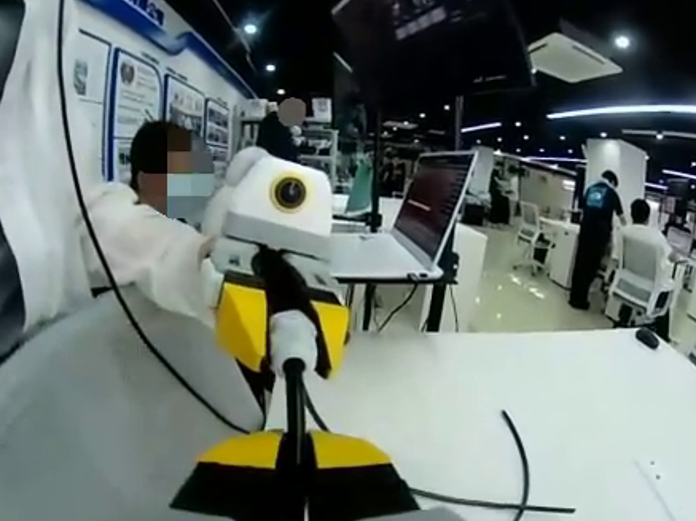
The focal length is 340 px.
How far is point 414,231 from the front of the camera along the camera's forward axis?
0.761 meters

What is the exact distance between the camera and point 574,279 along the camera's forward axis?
2.937 meters

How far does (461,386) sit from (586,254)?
318.6 cm

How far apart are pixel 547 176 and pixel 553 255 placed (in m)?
1.833

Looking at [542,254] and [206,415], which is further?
[542,254]

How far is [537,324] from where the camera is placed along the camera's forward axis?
245.9cm

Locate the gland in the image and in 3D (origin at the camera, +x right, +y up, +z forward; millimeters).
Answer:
(287, 336), at (-24, -30, 130)

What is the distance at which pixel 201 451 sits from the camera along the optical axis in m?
0.284

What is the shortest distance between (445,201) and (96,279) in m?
0.599

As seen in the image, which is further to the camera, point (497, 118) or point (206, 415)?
point (497, 118)

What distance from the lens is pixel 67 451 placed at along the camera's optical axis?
143 millimetres

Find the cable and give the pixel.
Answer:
[293, 430]

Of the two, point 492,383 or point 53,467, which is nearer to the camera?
point 53,467

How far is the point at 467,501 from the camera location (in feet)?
0.964

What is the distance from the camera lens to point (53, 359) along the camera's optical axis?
0.158 m

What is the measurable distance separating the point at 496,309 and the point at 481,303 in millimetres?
168

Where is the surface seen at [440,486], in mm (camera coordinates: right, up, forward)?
(119, -261, 320)

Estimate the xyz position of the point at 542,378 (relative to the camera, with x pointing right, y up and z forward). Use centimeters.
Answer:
(38.5, -21.6, 54.4)

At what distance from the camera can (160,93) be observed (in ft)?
6.669
